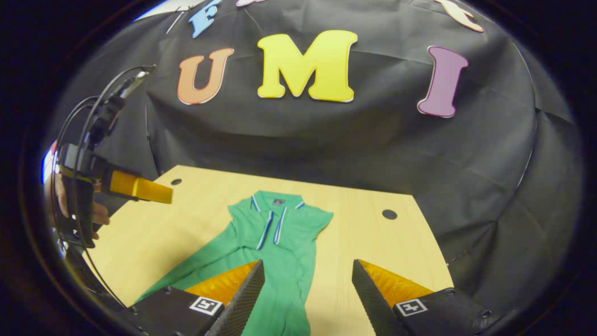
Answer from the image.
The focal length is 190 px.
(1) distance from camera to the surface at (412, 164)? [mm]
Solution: 577 millimeters
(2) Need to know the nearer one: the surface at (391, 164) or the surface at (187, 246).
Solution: The surface at (187, 246)
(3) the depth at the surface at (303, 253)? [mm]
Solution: 374 millimeters
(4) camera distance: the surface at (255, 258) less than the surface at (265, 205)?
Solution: Yes
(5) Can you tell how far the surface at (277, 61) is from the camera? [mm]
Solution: 535 millimeters
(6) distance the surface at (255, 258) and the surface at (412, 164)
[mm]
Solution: 620 millimeters
